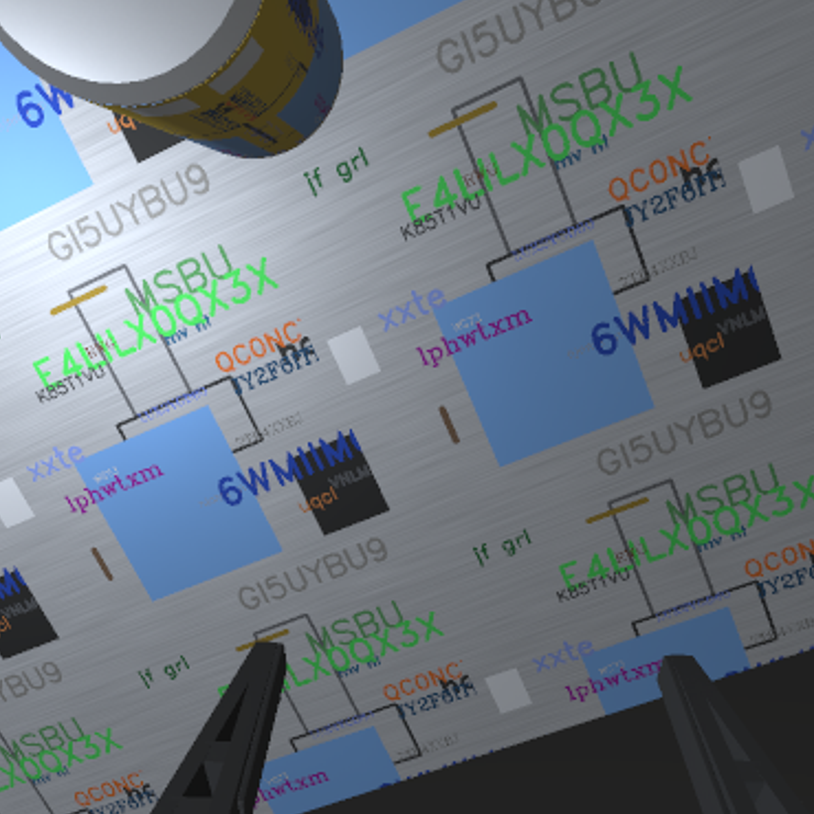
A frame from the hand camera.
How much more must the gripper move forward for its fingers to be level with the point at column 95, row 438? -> 14.4 centimetres.
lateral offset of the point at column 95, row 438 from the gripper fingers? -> Left by 16.2 centimetres.
